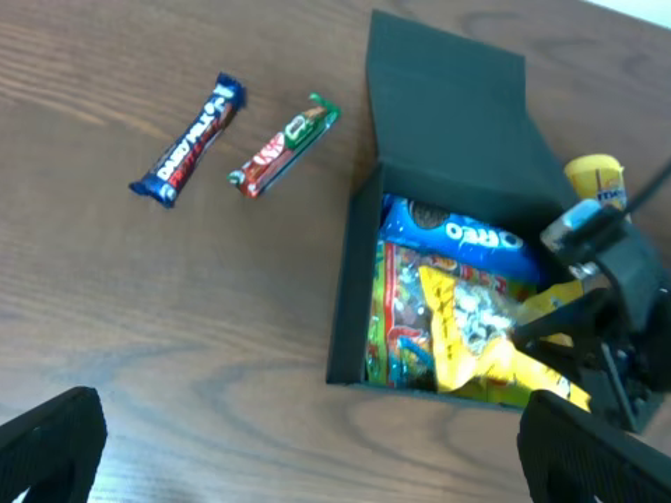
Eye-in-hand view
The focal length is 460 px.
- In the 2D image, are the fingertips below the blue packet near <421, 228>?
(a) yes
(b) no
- a
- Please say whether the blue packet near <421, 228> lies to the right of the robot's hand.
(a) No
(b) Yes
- b
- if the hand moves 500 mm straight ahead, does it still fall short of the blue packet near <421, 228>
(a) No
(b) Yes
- a
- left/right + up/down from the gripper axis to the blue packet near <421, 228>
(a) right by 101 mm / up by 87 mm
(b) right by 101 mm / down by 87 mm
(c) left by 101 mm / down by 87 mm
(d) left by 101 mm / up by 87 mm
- b
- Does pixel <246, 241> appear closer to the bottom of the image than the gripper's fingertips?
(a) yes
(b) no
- b
